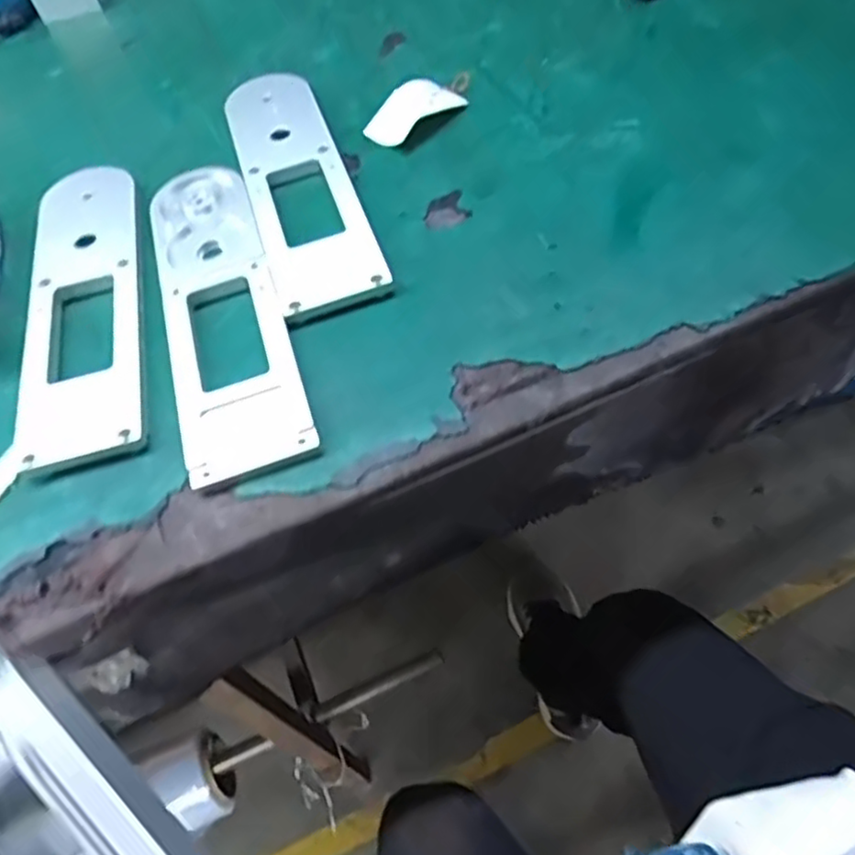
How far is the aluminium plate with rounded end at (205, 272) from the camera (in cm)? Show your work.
Endpoints: (172, 178), (256, 471)
Physical span ≈ 21.8 cm
Span in pixels = √((256 - 172)² + (471 - 178)²) = 305 px
Focal length ≈ 680 px
Distance = focal length × physical span / span in pixels = 680 × 21.8 / 305 = 48.6 cm
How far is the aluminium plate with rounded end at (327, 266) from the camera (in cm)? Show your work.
Endpoints: (265, 75), (341, 308)
Physical span ≈ 19.9 cm
Span in pixels = √((341 - 265)² + (308 - 75)²) = 245 px
Distance = focal length × physical span / span in pixels = 680 × 19.9 / 245 = 55.2 cm
